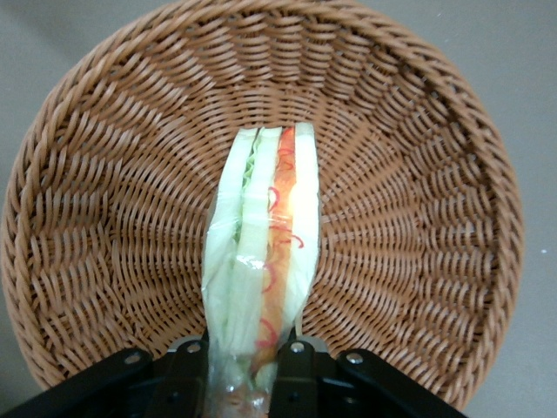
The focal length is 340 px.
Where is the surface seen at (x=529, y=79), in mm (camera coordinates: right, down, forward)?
(187, -100, 252)

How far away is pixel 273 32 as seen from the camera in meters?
0.194

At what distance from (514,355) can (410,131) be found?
0.650 ft

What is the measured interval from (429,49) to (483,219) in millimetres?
105

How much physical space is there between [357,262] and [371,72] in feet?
0.402

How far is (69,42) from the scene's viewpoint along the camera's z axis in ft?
0.751

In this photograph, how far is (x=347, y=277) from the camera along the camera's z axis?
234 mm

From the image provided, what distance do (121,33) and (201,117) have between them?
0.064m

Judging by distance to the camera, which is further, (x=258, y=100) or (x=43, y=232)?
(x=258, y=100)

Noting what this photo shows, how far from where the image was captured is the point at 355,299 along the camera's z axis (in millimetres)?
235

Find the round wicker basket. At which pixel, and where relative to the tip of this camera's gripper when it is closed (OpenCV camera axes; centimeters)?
(104, 218), offset (-10.5, -4.9, 6.0)

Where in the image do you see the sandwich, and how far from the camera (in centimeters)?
[261, 260], 14.6 centimeters

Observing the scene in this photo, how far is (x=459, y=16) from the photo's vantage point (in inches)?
9.68

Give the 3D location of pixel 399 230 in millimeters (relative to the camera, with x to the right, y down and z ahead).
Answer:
(83, 12, 235)

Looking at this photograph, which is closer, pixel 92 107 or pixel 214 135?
pixel 92 107

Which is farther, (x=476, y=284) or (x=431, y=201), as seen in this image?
(x=431, y=201)

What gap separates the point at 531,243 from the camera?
0.851 ft

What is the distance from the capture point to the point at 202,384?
0.097 metres

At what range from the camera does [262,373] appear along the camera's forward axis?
0.127 metres
